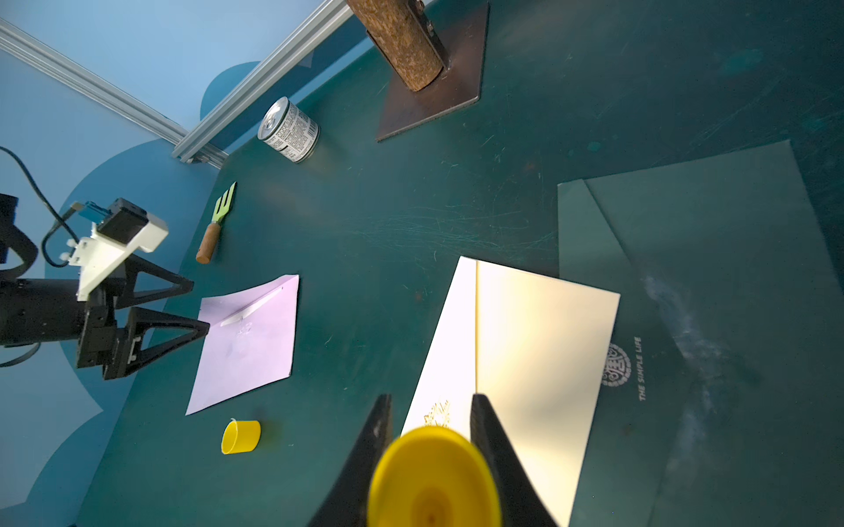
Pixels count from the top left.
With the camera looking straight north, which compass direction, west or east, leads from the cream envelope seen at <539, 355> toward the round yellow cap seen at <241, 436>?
west
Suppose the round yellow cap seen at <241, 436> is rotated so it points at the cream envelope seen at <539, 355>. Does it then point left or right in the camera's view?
right
